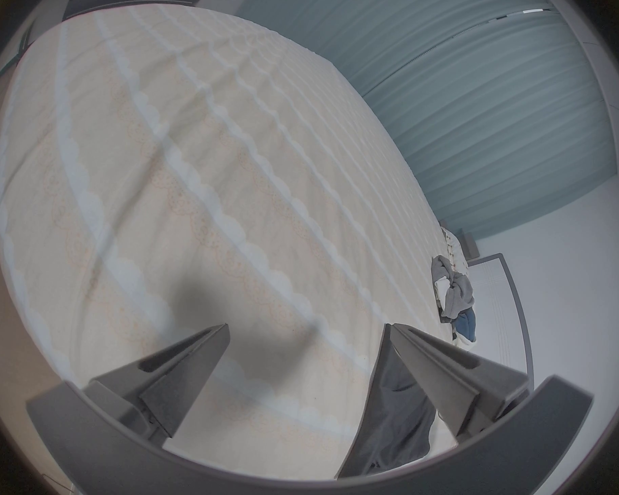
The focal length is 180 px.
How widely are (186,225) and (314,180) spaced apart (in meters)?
0.16

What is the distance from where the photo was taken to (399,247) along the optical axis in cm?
35.3

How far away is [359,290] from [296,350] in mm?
113

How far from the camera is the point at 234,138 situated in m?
0.15

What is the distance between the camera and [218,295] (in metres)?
0.11

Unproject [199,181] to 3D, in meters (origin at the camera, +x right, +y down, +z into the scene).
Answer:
(-0.085, -0.050, 0.116)

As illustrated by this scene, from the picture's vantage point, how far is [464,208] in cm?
127.2

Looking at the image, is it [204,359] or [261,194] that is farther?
[261,194]

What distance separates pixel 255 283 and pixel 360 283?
139 millimetres

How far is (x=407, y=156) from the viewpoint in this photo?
1.25 meters

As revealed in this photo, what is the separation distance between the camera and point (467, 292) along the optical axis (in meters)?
0.48

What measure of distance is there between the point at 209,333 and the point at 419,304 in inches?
16.62

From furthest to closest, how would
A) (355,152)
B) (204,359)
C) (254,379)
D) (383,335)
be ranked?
(355,152)
(383,335)
(254,379)
(204,359)

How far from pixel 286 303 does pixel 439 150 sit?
64.50 inches

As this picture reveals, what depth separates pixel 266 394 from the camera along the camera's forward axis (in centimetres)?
10.3

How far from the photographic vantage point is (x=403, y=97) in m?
0.96

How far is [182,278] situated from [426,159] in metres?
1.68

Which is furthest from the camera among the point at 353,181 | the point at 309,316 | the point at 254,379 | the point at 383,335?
the point at 353,181

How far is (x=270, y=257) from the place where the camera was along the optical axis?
0.14m

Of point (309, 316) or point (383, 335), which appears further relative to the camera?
point (383, 335)

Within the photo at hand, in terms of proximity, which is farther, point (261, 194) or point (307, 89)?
point (307, 89)

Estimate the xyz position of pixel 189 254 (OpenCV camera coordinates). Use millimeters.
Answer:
(-77, 5, 100)

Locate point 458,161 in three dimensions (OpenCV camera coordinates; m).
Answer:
(1.212, -0.689, 1.064)
